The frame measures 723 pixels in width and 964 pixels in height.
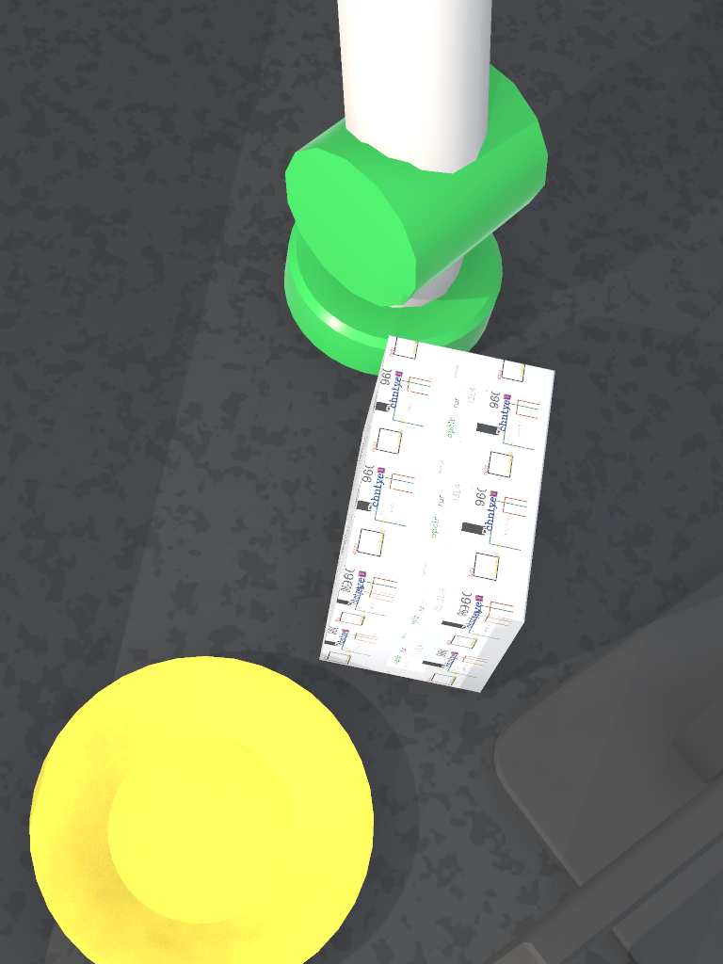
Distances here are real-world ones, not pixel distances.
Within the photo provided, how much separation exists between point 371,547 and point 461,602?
46 millimetres

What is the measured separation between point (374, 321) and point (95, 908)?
12.92 inches

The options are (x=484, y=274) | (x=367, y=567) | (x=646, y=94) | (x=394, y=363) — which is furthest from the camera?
(x=646, y=94)

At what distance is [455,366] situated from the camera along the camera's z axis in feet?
2.249

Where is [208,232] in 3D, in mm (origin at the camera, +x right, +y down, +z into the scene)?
(-87, -143, 822)

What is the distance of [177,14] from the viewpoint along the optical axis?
35.16 inches

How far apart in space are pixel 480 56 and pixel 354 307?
16.6 cm

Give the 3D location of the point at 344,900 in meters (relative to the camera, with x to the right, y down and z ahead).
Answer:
(-0.008, 0.187, 0.644)

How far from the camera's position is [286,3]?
35.78 inches

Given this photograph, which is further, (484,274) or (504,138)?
(484,274)

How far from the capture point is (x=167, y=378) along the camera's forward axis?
0.775 meters

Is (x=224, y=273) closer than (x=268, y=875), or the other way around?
(x=268, y=875)

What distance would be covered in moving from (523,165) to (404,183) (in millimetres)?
74

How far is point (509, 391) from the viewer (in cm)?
68.3

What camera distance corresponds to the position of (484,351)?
2.656 feet

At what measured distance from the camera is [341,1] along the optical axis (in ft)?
2.074

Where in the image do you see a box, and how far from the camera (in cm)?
(441, 516), 64.8 cm

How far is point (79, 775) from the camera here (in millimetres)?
660
